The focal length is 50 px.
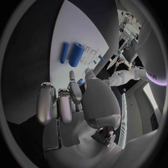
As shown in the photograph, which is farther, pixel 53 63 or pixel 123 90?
pixel 123 90

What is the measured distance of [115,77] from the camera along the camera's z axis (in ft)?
1.135

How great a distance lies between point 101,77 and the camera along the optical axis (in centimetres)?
167.6

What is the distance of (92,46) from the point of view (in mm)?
186

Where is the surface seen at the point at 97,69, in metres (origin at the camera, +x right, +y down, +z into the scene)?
(0.176, -0.142, 0.547)

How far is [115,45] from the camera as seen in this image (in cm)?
37.3

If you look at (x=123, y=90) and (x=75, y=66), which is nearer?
(x=75, y=66)

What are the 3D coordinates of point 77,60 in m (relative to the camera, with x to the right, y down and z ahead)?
(-0.017, -0.058, 0.140)

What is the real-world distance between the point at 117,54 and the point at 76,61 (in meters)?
1.776

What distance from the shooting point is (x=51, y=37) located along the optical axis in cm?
7.1

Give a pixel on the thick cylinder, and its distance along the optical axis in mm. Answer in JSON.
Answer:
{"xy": [76, 54], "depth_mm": 124}

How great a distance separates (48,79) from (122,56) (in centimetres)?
174.2

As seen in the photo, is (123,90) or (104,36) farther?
(123,90)

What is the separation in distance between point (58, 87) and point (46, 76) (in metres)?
0.106

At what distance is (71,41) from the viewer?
111mm

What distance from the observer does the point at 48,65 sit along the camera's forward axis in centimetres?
11.5

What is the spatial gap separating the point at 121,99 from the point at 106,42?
2.842 meters

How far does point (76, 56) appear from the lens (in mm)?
130
